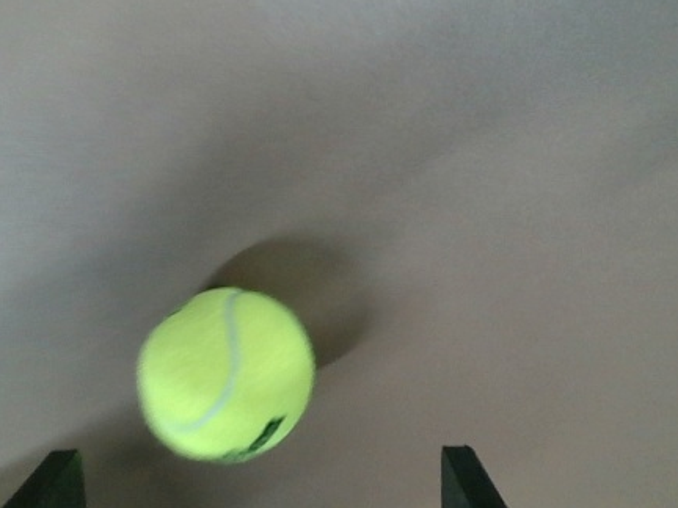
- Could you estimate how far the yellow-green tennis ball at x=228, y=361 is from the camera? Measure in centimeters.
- 21.9 centimeters.
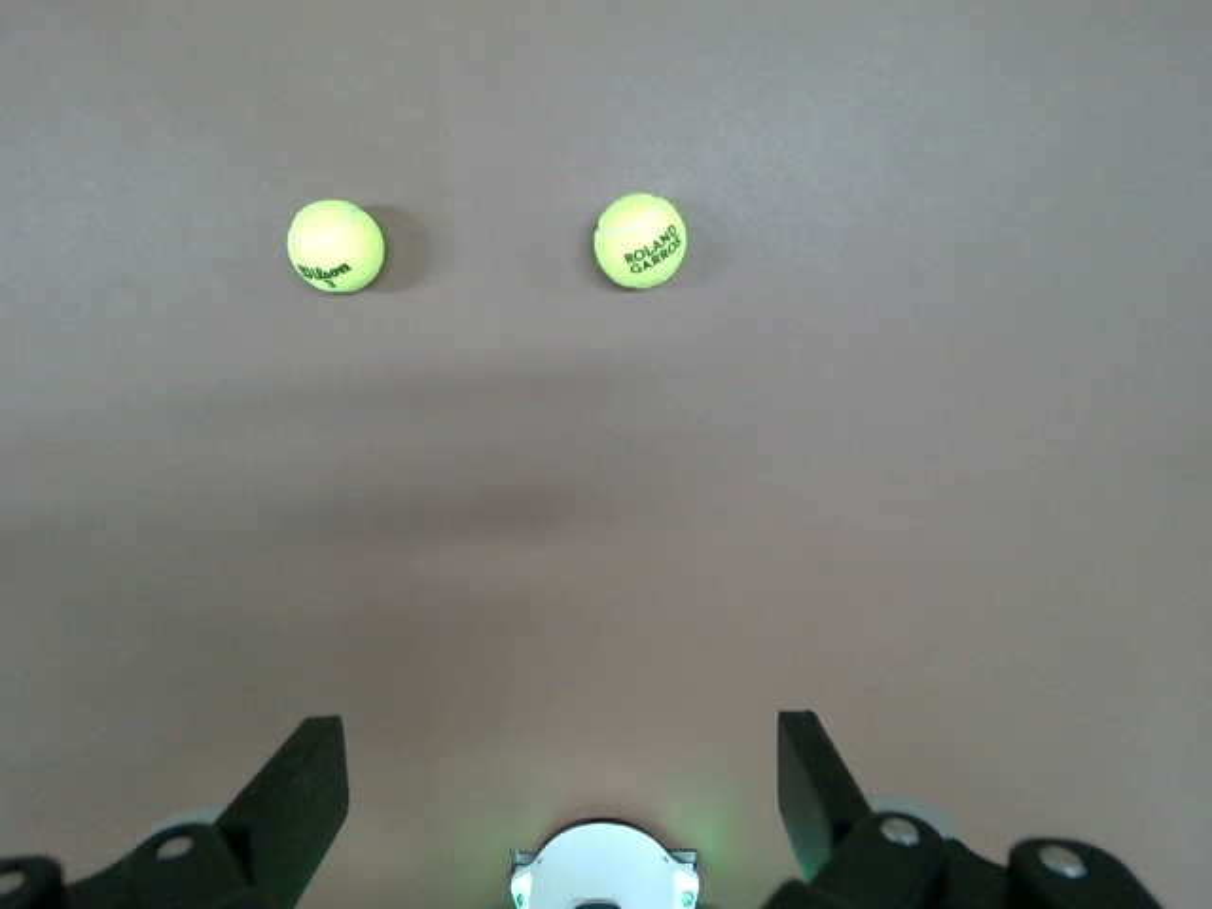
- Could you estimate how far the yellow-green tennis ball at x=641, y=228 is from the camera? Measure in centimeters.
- 51.2 centimeters.
